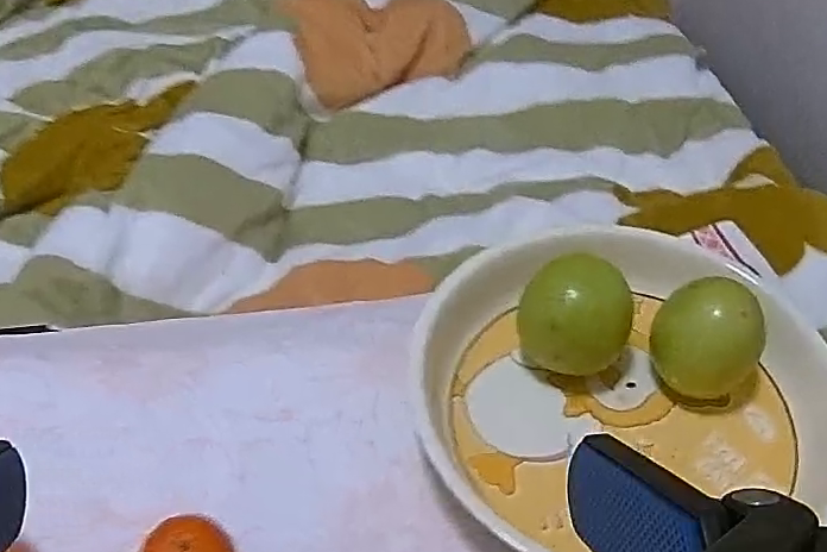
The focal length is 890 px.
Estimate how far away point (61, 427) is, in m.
0.372
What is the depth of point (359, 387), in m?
0.389
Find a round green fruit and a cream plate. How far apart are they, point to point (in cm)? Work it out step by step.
Round green fruit: at (580, 307), depth: about 35.9 cm
Cream plate: at (500, 430), depth: about 36.2 cm
Gap across the image: about 6.1 cm
Depth gap = 36.2 - 35.9 = 0.3 cm
Straight-line distance = sqrt(gap across the image^2 + depth gap^2) = sqrt(6.1^2 + 0.3^2) = 6.1 cm
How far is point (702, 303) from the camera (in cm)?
35.3
